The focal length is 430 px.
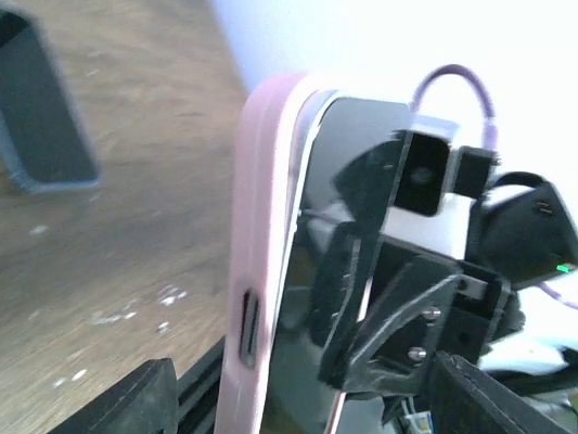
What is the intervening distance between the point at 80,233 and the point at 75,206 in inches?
0.89

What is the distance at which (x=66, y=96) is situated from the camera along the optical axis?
1.168ft

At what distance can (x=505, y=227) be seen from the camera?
258mm

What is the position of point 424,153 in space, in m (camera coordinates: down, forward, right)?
(-0.029, 0.193, 0.062)

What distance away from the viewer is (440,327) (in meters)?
0.193

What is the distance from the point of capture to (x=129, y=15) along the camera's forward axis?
0.497 meters

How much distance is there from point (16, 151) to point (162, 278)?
0.519 feet

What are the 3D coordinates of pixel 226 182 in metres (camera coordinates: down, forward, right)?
(-0.045, 0.562, -0.082)

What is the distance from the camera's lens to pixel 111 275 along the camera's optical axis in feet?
1.132

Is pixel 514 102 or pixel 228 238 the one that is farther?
pixel 514 102

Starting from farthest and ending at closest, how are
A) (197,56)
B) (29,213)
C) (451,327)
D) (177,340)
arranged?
(197,56)
(177,340)
(29,213)
(451,327)

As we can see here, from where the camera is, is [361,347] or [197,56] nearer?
[361,347]

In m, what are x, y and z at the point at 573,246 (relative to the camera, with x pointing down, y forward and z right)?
(0.017, 0.240, 0.165)

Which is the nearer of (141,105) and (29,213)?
(29,213)

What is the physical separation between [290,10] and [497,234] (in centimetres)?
61.3

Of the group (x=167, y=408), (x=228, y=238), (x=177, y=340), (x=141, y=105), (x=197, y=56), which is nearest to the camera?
(x=167, y=408)

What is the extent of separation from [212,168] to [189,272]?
16.1 cm

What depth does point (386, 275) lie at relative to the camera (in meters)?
0.194

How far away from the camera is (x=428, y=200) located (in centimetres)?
20.1

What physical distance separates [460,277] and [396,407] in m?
0.689

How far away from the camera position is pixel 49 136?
0.324 m

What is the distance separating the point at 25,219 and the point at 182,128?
0.819ft

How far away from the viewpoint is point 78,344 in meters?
0.298
